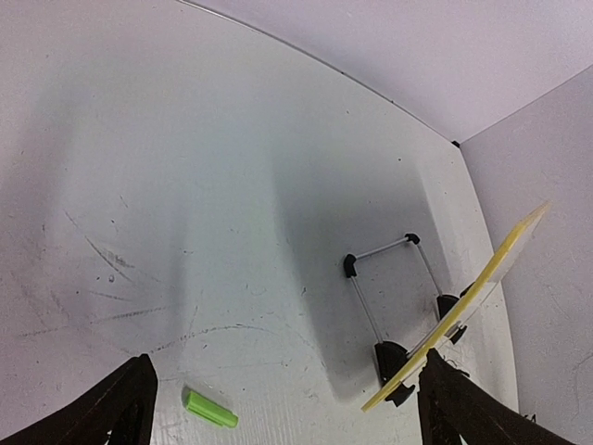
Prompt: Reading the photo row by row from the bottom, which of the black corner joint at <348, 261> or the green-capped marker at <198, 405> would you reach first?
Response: The green-capped marker.

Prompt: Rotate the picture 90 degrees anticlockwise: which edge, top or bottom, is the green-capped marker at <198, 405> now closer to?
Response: Bottom.

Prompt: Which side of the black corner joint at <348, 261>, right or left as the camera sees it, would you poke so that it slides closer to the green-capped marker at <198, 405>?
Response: Right.

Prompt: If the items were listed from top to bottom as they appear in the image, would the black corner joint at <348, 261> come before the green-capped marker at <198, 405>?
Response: Yes.

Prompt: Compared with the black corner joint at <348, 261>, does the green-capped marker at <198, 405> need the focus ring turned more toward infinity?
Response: No.

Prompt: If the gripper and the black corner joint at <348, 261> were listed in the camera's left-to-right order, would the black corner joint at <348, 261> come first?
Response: No.

